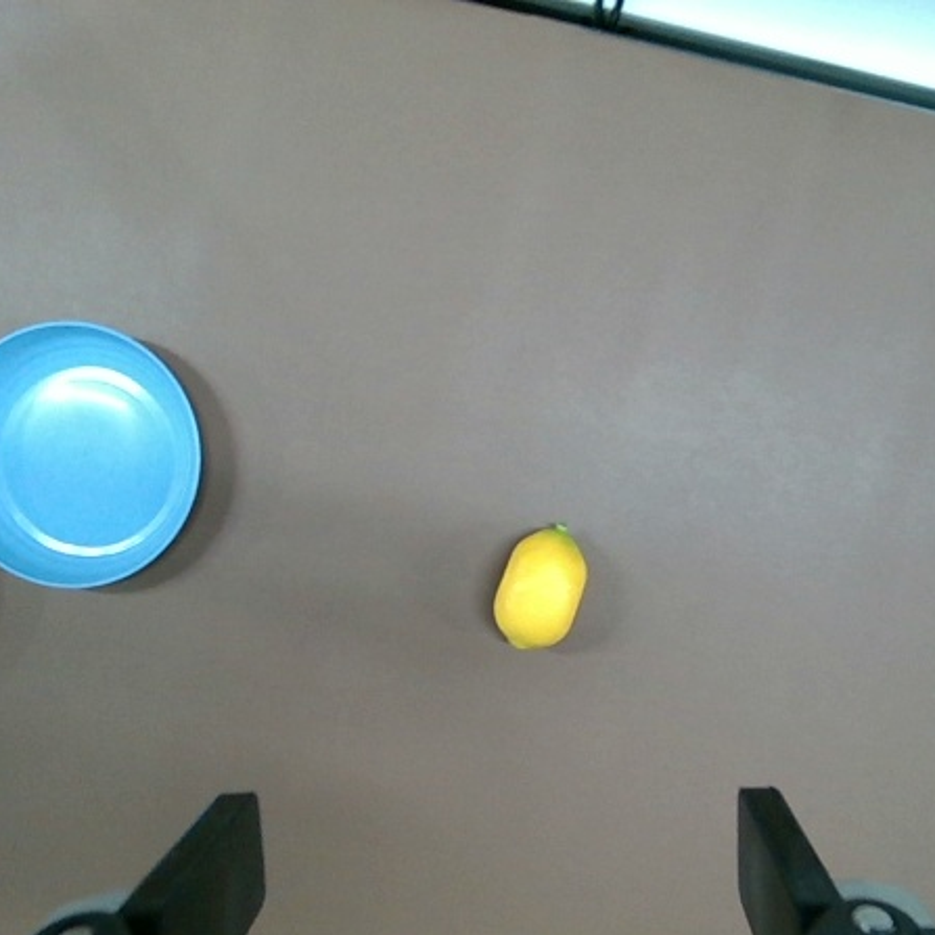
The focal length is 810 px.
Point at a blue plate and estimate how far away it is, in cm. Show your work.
Pixel: (70, 452)
Edges: (70, 323), (70, 588)
Size in pixels = 588 - 323 = 265 px
Real size ≈ 20.0 cm
Depth = focal length · real size / size in pixels = 810 · 20.0 / 265 = 61.1 cm
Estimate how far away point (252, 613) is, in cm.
62.3
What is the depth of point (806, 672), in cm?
60.9
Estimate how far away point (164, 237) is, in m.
0.613
